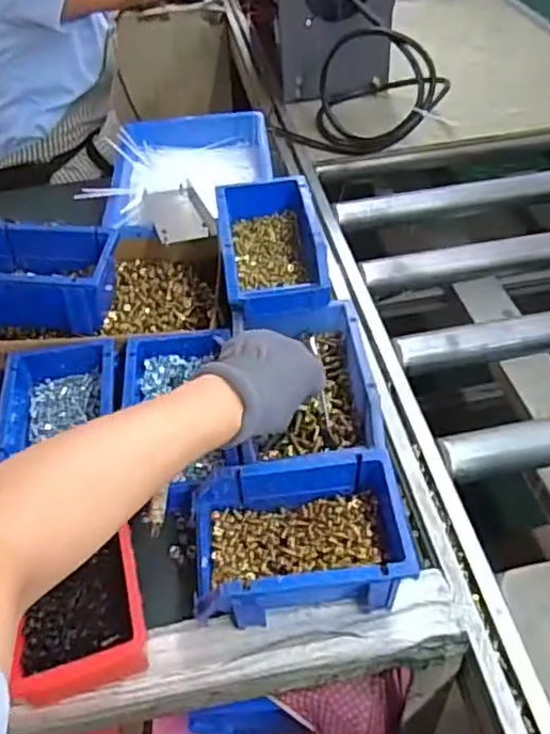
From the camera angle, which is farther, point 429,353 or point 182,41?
point 182,41

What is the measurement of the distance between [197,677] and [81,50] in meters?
1.050

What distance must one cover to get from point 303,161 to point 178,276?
1.380ft

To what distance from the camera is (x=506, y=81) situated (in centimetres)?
120.2

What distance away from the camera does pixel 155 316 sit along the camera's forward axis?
685mm

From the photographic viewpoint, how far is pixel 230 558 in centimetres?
49.9

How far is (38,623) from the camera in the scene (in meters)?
0.477

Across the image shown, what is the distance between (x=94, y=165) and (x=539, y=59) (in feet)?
2.975

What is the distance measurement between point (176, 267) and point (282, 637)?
0.430 m

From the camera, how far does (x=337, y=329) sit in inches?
25.41

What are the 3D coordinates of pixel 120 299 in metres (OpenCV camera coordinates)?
(-0.171, -0.076, 0.703)

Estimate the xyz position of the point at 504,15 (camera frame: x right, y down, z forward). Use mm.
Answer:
(506, -773, 1363)

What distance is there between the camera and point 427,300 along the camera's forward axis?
1185 mm

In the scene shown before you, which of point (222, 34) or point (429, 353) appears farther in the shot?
point (222, 34)

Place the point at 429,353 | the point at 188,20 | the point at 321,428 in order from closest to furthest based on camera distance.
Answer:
the point at 321,428 → the point at 429,353 → the point at 188,20

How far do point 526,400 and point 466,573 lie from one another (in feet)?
1.637

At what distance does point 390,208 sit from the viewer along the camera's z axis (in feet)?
3.150

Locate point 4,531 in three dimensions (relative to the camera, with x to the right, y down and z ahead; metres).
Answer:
(-0.122, 0.074, 0.291)

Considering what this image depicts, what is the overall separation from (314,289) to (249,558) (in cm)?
25.2

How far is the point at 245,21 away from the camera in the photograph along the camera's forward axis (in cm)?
136.6

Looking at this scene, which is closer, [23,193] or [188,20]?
[23,193]

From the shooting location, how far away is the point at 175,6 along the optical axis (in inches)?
61.15

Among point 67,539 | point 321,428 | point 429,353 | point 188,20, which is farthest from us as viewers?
point 188,20
